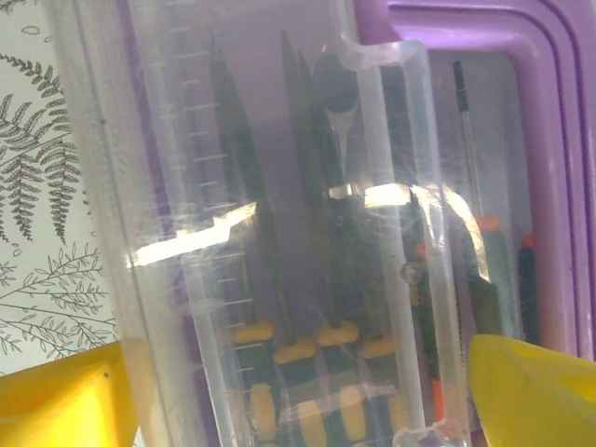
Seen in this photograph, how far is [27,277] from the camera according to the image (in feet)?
0.651

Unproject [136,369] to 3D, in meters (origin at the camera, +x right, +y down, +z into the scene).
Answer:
(-0.040, 0.035, 0.087)

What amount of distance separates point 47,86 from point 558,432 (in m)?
0.242

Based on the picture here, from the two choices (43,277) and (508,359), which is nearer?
(508,359)

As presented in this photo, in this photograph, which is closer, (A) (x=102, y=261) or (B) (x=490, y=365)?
(B) (x=490, y=365)

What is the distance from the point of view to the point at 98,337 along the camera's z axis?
20.4 centimetres

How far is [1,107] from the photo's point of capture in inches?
7.40

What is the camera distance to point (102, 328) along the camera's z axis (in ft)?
0.667

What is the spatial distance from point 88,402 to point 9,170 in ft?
0.588

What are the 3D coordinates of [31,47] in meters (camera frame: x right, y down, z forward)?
(-0.139, -0.091, 0.185)

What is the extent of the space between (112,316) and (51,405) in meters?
0.153

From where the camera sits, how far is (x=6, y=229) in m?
0.195

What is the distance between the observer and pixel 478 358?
0.085 metres

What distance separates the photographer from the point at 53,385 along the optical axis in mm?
71

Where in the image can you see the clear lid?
[279,186]

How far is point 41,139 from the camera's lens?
0.190 metres

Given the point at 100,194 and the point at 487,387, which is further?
the point at 100,194

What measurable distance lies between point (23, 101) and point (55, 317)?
4.62 inches
